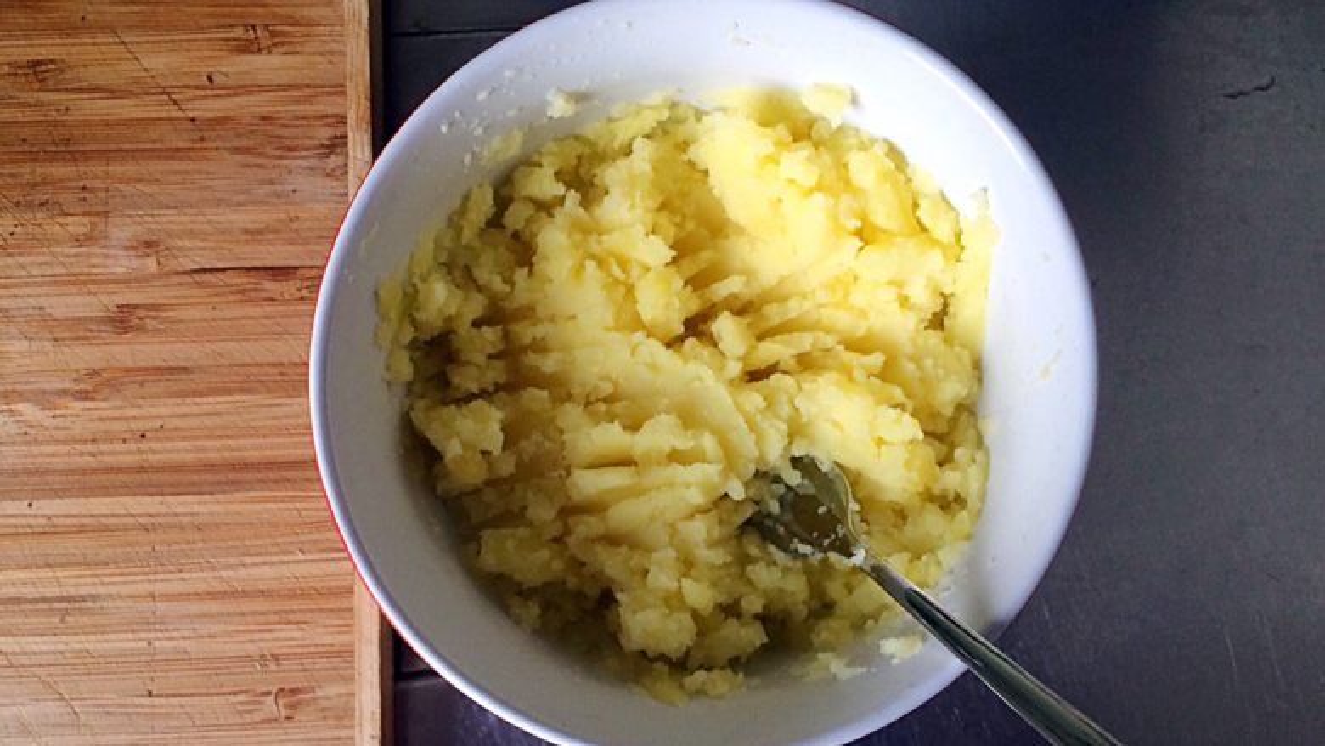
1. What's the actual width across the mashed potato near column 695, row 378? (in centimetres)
Probably around 14.5 centimetres.
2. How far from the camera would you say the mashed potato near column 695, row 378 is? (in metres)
0.443 metres from the camera.
